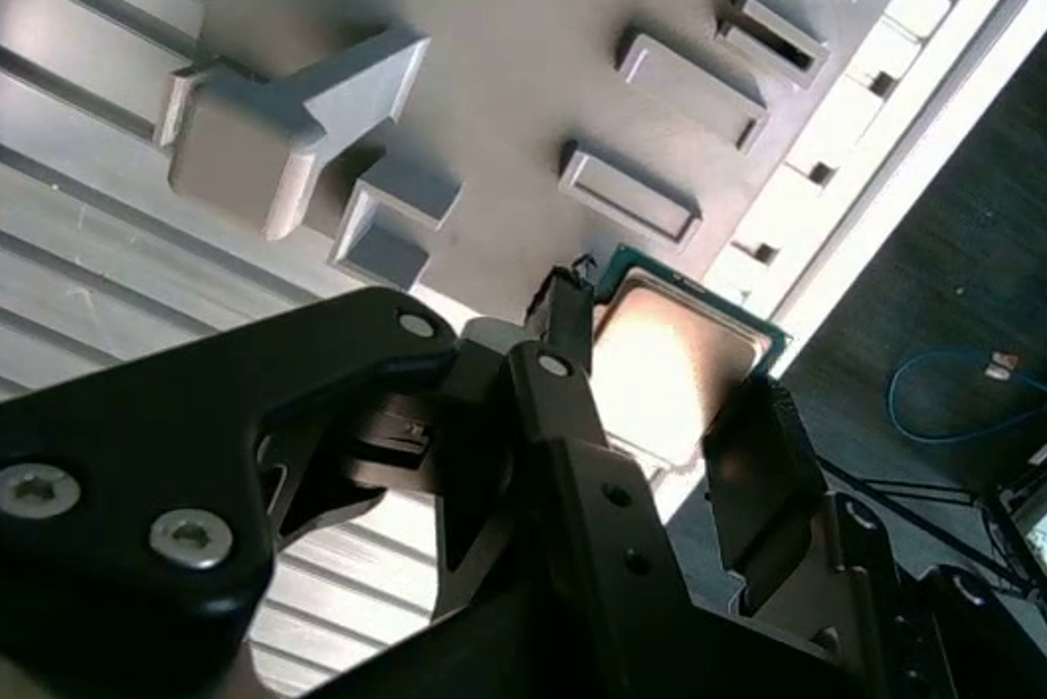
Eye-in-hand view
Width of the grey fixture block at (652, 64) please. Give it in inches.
Approx. 0.7 in
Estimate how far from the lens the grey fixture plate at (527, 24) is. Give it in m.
Approx. 0.288 m
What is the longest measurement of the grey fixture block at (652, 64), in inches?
Approx. 2.2 in
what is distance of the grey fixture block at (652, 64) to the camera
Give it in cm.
Approx. 28.4 cm
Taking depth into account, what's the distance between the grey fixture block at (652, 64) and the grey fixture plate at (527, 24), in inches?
Approx. 1.9 in
